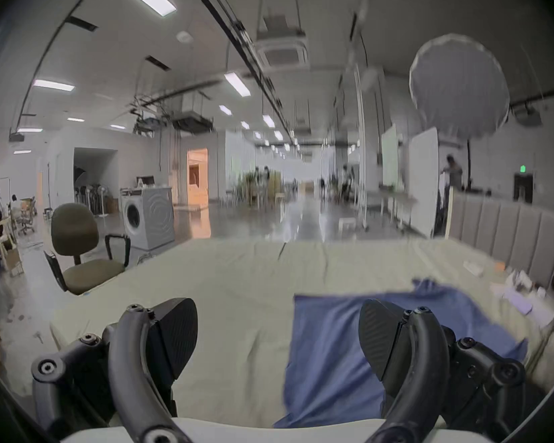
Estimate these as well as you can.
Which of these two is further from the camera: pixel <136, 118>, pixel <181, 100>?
Pixel <181, 100>.
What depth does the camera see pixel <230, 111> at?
Roughly 7.25 m.
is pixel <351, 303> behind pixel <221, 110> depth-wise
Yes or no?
No.
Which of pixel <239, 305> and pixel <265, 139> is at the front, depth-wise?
Pixel <239, 305>.
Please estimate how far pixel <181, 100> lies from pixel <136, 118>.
Roughly 2.05 m.
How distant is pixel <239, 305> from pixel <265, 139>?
Roughly 8.13 m.
